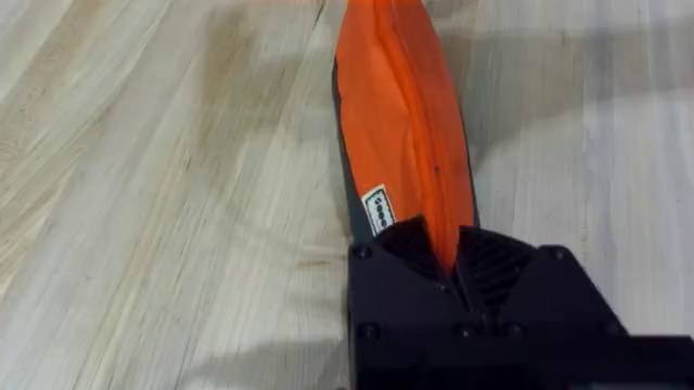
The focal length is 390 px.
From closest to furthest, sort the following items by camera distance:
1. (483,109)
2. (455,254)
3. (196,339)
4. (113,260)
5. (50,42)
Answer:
(455,254) → (196,339) → (113,260) → (483,109) → (50,42)

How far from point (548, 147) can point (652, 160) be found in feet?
0.242

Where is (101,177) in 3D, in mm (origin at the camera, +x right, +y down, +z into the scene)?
(-181, -17, 296)

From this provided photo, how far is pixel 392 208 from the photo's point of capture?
20.0cm

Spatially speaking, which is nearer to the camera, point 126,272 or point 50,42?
point 126,272

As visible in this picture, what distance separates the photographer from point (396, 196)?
197mm

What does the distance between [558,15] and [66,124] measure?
423 millimetres

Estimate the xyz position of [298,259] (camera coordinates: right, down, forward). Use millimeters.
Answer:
(-30, 41, 266)

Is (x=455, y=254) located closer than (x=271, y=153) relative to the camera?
Yes

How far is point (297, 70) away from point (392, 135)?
16.4 centimetres

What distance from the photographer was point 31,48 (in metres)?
0.348

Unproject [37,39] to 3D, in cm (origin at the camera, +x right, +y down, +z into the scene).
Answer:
(-27.3, -14.2, 35.2)

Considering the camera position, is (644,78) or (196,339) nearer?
(196,339)

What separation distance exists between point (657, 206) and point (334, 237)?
0.741ft

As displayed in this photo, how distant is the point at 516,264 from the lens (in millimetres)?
161

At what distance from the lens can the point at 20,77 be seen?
0.336 metres

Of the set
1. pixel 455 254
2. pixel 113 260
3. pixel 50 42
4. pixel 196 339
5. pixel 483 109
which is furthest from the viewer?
pixel 50 42

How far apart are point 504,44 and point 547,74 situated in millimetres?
43

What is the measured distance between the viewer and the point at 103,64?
0.338 m

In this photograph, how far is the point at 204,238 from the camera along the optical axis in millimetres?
274

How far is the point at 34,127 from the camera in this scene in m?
0.315

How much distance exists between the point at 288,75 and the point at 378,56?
5.66 inches

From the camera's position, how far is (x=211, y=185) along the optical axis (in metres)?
0.290
